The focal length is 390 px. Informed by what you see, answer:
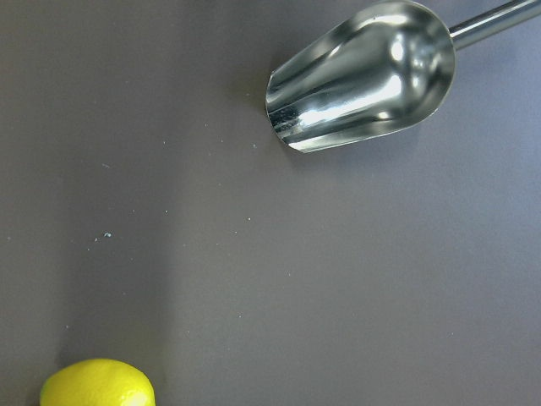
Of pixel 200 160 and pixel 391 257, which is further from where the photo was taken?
pixel 391 257

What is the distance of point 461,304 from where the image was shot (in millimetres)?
370

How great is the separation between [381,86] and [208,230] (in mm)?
186

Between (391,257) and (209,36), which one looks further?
(391,257)

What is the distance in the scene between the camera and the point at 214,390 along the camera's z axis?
1.163 ft

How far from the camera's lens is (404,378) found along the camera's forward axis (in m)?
0.372

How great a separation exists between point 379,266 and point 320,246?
0.059 m

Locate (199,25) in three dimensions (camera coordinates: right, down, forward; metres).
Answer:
(-0.059, -0.146, 0.323)

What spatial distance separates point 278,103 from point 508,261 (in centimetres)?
26.4

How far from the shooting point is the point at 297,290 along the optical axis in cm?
35.3

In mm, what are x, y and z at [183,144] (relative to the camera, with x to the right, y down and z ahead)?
(-74, -49, 331)

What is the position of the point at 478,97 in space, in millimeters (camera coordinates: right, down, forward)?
(187, -94, 352)

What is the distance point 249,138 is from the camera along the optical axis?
336 millimetres

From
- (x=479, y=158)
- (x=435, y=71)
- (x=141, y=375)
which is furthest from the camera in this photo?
(x=479, y=158)

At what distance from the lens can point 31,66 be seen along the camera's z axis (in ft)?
1.028

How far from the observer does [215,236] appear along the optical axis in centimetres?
34.1

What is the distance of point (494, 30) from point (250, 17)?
204mm

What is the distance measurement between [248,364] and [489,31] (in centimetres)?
35.4

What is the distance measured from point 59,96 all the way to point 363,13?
253mm

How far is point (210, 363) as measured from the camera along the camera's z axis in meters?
0.352

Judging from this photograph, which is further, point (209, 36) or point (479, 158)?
point (479, 158)

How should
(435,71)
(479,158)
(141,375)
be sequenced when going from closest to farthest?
(435,71) < (141,375) < (479,158)

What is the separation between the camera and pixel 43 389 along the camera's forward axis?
0.312 metres
